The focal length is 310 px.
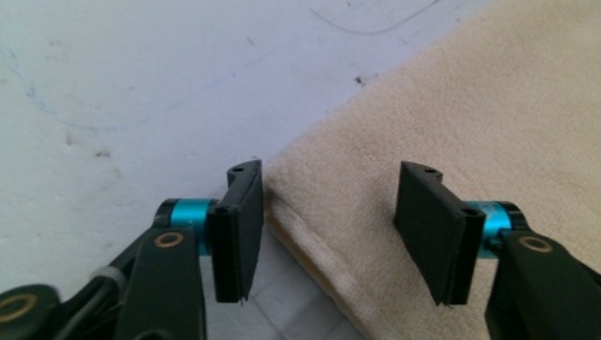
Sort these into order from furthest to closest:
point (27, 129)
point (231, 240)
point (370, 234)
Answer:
point (27, 129), point (370, 234), point (231, 240)

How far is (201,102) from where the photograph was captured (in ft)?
0.430

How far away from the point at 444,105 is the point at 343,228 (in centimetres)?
8.0

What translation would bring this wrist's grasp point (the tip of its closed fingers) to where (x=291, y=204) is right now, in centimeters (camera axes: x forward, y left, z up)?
(-2.0, 1.2, -0.3)

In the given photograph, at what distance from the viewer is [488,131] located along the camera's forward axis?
131 mm

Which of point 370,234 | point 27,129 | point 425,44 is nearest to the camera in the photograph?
point 370,234

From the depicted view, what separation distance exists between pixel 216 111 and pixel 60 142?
0.059m

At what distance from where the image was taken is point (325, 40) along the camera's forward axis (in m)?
0.158

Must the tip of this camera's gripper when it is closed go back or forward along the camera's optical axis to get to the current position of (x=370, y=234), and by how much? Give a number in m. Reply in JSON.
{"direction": "back", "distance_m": 0.020}

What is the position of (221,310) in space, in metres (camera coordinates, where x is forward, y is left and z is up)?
(0.096, 0.025, -0.044)

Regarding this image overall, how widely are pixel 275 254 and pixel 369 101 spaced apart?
0.238 feet

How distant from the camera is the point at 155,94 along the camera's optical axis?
0.130 m

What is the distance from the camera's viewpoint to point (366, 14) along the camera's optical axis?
171 millimetres

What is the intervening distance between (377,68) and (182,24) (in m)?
0.099

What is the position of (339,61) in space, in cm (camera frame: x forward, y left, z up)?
(15.2, -1.9, 5.4)

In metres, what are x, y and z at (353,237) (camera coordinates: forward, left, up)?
(0.092, -0.016, -0.020)

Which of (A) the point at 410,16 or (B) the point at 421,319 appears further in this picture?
(A) the point at 410,16

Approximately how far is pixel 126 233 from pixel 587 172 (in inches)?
7.25

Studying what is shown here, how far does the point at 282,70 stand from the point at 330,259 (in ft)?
0.309

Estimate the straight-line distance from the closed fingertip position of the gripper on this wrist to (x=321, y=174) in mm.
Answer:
15

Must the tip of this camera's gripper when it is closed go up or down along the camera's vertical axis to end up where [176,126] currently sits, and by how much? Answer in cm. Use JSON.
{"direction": "up", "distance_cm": 2.5}

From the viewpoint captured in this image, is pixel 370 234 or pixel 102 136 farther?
pixel 102 136

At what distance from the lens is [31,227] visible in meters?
0.101

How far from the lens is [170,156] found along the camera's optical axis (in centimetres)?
11.8

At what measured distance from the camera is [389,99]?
0.130 metres

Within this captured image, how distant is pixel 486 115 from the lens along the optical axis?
137mm

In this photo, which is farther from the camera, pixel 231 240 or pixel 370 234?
pixel 370 234
